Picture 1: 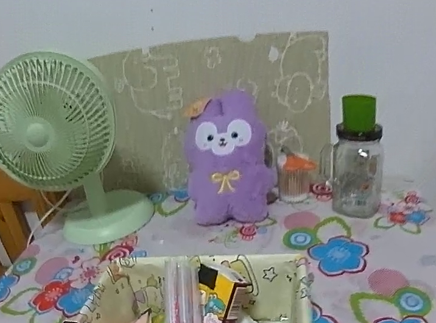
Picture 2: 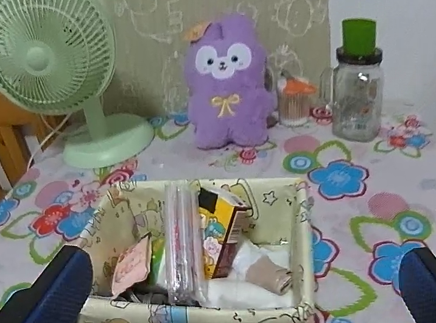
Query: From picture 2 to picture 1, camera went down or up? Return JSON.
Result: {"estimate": "up"}
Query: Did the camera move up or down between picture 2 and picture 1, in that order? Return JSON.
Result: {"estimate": "up"}
